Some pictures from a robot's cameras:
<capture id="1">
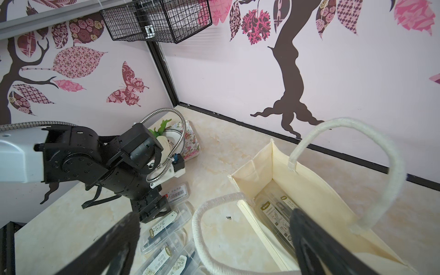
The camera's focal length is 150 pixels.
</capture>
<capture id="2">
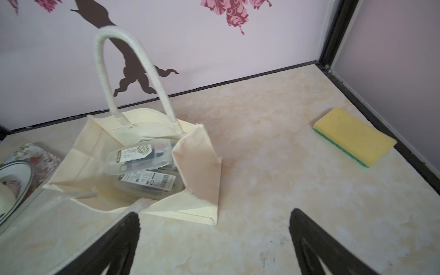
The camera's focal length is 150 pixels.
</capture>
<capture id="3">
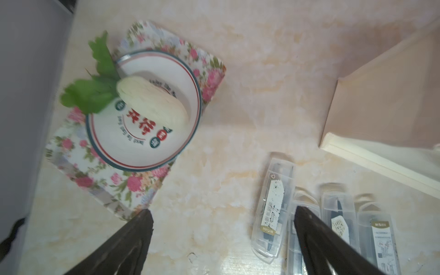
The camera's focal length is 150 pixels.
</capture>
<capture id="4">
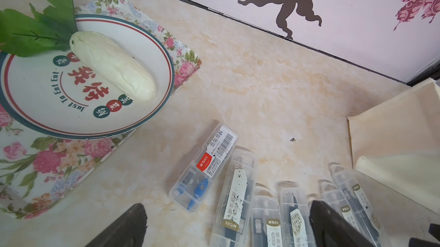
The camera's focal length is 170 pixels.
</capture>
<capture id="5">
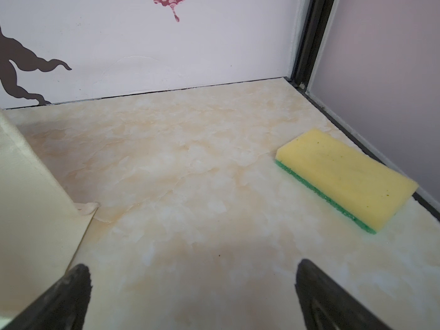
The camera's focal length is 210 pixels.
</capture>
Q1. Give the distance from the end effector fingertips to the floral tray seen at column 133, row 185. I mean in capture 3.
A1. 8.8in

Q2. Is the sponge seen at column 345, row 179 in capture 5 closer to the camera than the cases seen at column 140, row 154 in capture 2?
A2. Yes

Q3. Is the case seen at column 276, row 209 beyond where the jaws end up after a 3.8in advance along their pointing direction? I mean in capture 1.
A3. Yes

